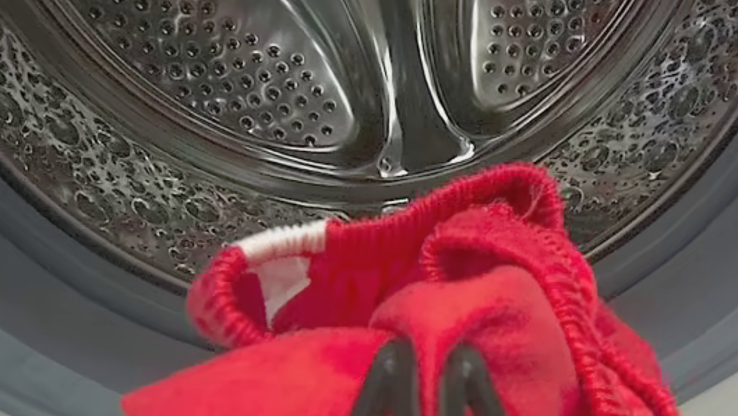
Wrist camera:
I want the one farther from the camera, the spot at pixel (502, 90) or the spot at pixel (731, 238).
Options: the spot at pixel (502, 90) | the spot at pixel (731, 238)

the spot at pixel (502, 90)

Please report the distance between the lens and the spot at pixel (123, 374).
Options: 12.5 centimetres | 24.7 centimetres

24.7 centimetres

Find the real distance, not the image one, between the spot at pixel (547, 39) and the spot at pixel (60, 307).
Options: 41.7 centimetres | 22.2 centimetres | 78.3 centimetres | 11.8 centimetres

41.7 centimetres

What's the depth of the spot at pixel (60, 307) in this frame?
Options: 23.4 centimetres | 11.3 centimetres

23.4 centimetres

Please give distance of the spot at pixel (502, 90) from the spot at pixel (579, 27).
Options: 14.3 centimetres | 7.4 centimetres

7.4 centimetres

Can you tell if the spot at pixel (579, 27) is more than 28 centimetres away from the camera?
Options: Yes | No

Yes

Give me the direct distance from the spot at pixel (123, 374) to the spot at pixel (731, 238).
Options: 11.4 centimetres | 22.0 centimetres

22.0 centimetres

